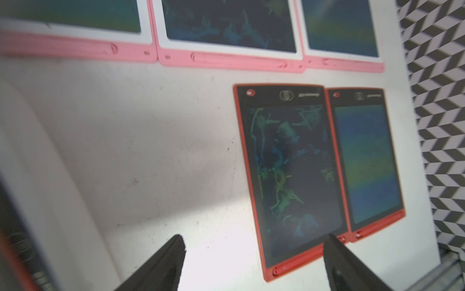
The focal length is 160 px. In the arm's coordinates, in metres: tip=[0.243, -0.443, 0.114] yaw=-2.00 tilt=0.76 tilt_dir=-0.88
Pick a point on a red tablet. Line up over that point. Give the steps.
Red tablet: at (289, 176)
Where the gripper would land: (207, 216)
Error right in the picture ≈ 0.104 m
Error up in the picture ≈ 0.041 m
Picture right, in the arm's axes = (cos(yaw), sin(yaw)) = (cos(-2.00), sin(-2.00)) = (-0.416, -0.909)
Picture up, in the arm's axes = (-sin(yaw), cos(yaw)) = (0.909, -0.416)
Move = error right × picture right + error up × picture up = 0.104 × (-0.416, -0.909) + 0.041 × (0.909, -0.416) = (-0.006, -0.112) m
Target = tip + move = (0.243, -0.443) + (-0.006, -0.112) = (0.237, -0.555) m
Length of the move = √((-0.006)² + (-0.112)²) = 0.112 m
Already lined up (within 0.02 m)? 0.112 ≥ 0.02, so no
